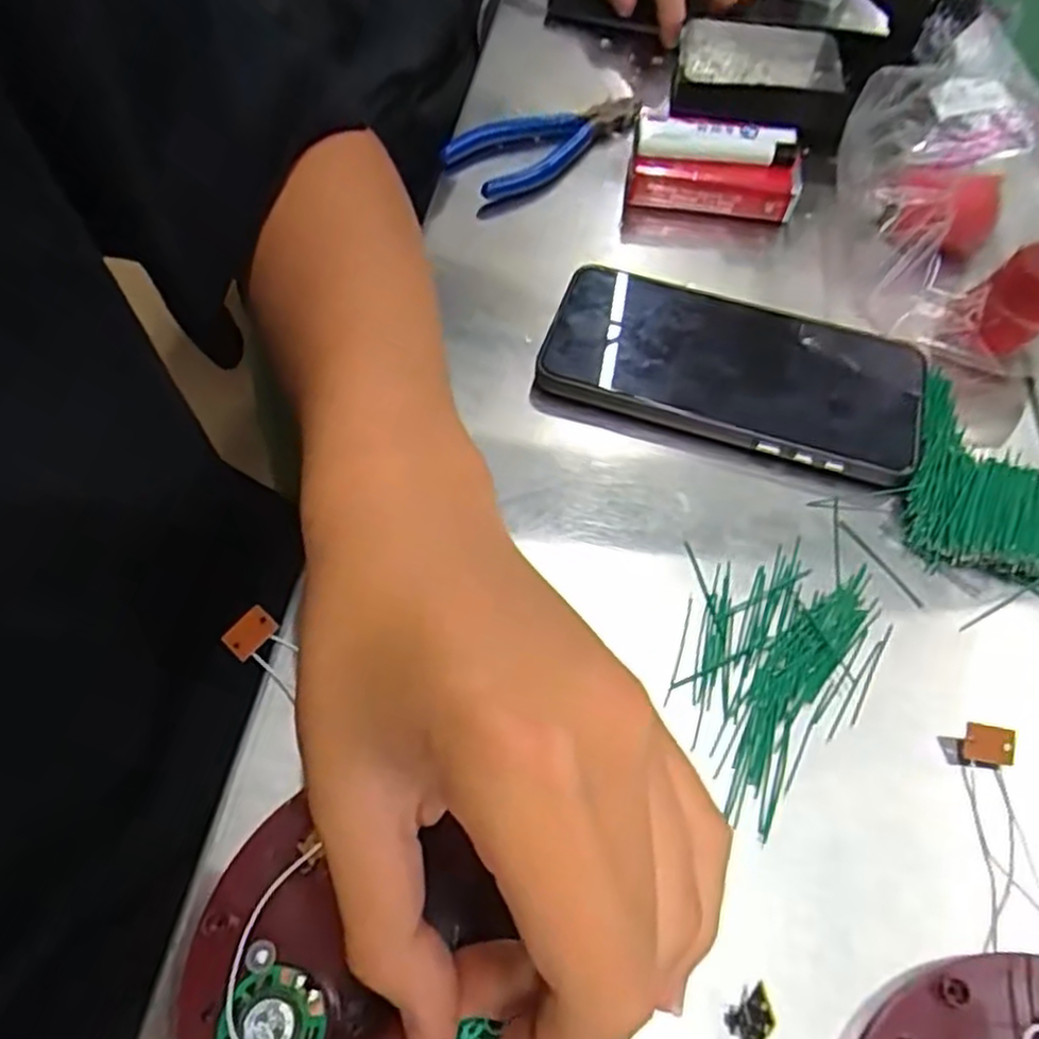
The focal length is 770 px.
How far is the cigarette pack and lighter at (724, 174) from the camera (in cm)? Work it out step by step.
Edge pixels: (630, 158), (802, 180)
True span ≈ 9.1 cm
Span in pixels = √((802 - 630)² + (180 - 158)²) = 173 px
Distance = focal length · true span / span in pixels = 770 · 9.1 / 173 = 40.5 cm
